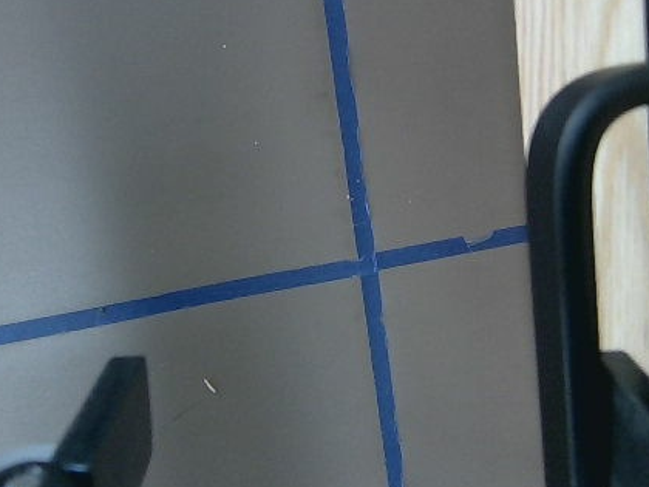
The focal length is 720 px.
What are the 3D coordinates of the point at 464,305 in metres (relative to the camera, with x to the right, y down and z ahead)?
(0.075, 0.033, 0.390)

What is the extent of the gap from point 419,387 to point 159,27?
9.06 inches

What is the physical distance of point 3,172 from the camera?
1.112ft

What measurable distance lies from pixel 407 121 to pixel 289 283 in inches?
4.01

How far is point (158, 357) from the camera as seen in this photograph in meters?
0.372

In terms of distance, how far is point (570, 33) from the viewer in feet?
0.647

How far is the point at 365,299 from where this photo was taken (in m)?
0.381

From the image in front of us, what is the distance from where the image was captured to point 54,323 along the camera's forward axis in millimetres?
360

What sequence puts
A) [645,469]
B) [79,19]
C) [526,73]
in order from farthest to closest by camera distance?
1. [79,19]
2. [526,73]
3. [645,469]

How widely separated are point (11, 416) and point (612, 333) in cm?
29.8

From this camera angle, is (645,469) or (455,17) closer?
(645,469)

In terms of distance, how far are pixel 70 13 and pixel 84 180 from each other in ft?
0.257

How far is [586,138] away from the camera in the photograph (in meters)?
0.126

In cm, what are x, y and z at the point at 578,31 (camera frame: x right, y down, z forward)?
(6.9, -5.7, 19.4)

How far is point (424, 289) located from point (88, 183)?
179 millimetres

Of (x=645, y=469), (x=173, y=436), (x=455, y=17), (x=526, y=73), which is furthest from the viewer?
(x=173, y=436)

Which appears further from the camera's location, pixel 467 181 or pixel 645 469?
pixel 467 181

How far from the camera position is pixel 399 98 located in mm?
358

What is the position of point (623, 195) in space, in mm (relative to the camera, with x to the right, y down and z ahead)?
(75, -12, 182)

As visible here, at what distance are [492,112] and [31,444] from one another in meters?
0.290

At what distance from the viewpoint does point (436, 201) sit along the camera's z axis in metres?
0.374

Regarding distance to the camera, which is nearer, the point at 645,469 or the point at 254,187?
the point at 645,469

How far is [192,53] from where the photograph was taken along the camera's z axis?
0.339 m
